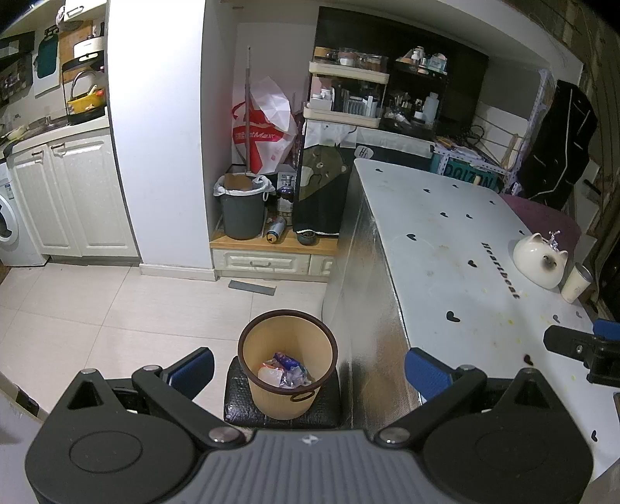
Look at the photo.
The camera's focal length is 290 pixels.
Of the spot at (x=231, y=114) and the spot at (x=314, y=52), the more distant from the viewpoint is the spot at (x=231, y=114).
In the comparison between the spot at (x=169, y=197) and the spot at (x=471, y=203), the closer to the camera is the spot at (x=471, y=203).
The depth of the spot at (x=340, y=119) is 1.02 m.
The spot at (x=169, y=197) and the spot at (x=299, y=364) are 0.91 m apart.
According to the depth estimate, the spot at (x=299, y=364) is 0.80 m from the camera.
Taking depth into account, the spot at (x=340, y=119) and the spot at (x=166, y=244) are 1.00 m apart.
